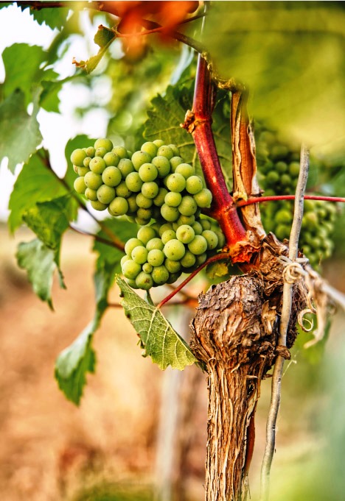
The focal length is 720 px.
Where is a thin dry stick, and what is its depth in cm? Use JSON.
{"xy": [284, 327], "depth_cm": 46.4}
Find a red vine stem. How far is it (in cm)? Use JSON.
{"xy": [211, 157], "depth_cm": 52.1}
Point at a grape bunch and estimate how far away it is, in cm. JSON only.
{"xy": [150, 207], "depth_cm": 51.3}
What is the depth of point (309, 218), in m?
0.702
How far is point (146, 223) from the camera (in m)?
0.518
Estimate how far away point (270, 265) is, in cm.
48.8
